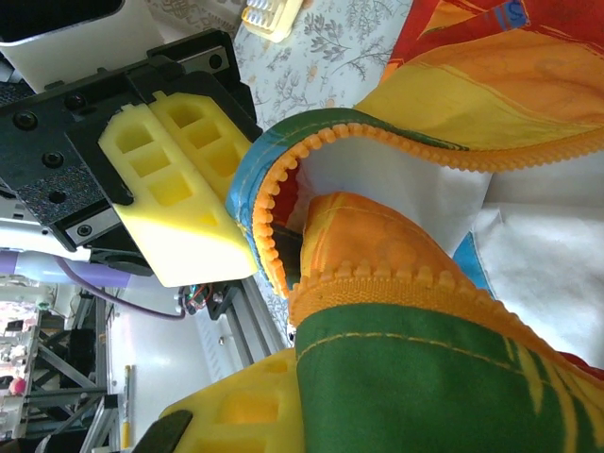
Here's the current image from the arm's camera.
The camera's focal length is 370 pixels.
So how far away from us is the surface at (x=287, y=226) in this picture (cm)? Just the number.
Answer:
10.8
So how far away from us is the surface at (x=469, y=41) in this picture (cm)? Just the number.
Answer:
21.4
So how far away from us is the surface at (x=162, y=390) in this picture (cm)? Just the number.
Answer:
56.1
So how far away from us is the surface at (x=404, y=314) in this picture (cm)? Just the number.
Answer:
6.5
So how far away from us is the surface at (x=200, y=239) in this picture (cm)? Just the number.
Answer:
10.0
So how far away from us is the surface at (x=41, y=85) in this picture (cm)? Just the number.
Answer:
13.2
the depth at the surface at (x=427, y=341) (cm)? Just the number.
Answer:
6.2
